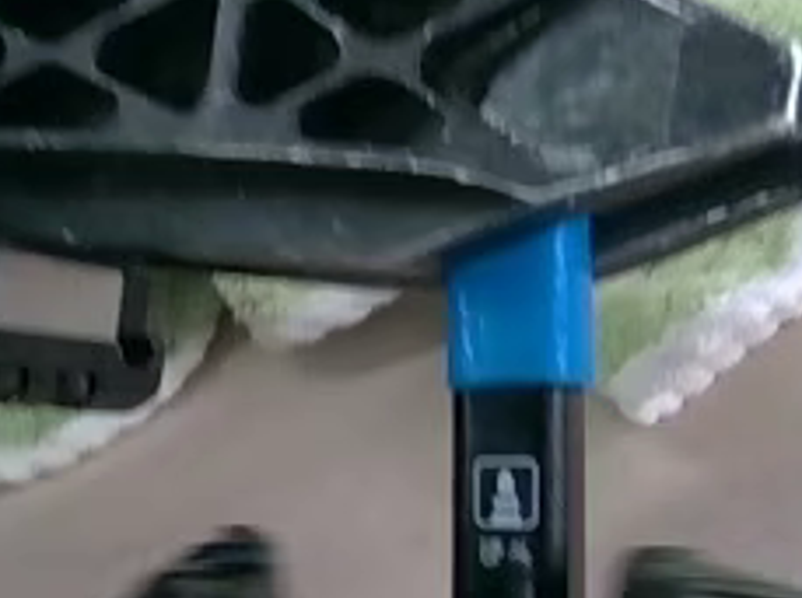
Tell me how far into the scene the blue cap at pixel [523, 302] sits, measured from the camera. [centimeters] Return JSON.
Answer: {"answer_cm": 9.8}
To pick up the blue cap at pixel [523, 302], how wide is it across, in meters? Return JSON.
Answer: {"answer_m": 0.010}
